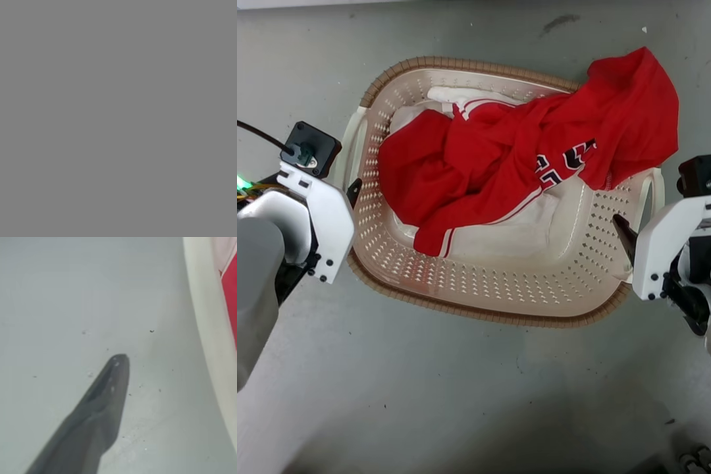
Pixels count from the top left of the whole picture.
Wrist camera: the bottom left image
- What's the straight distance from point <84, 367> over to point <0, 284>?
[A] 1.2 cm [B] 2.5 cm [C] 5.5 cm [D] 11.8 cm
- D
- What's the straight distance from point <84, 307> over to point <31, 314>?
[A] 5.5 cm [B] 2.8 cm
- A
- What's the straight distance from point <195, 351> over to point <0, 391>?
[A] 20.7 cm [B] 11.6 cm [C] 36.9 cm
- A
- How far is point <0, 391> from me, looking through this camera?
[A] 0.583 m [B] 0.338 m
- B
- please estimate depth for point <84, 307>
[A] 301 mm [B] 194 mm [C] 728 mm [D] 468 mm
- A
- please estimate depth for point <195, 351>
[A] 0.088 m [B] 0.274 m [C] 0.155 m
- B
